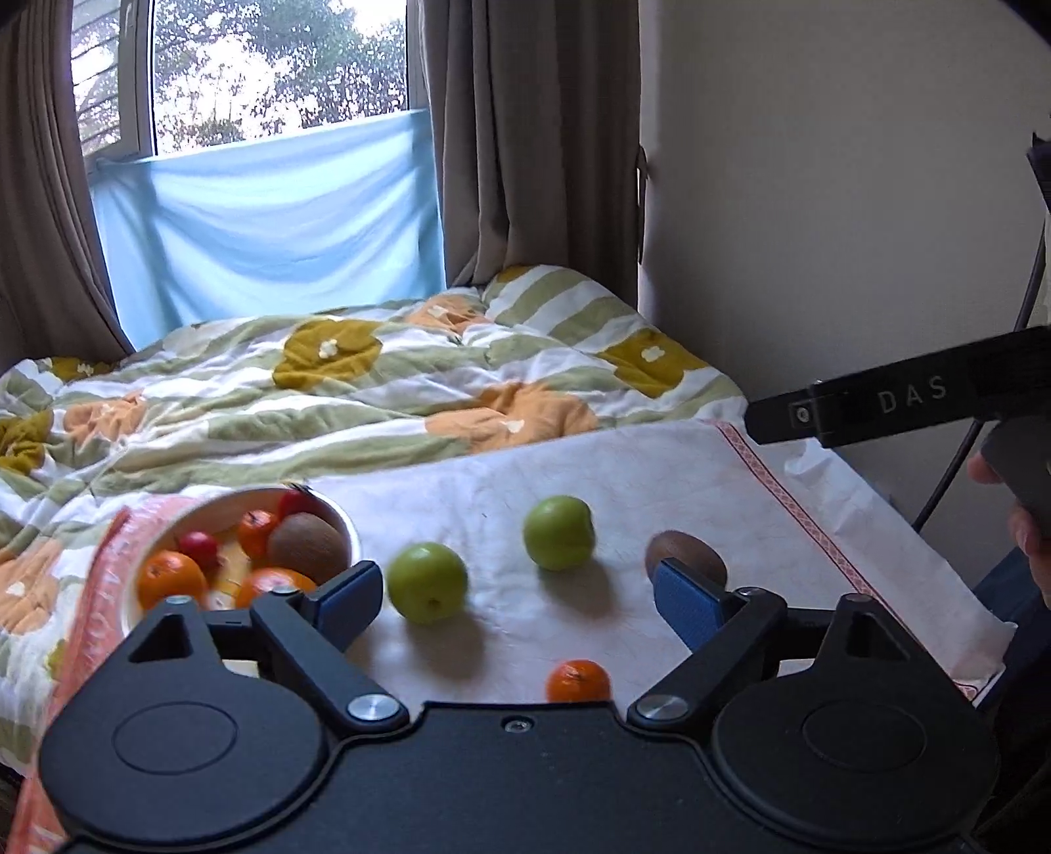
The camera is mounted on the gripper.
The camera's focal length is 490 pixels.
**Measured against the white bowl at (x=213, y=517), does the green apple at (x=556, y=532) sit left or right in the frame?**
right

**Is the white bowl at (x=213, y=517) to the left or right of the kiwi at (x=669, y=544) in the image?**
left

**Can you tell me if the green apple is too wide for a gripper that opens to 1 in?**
Yes

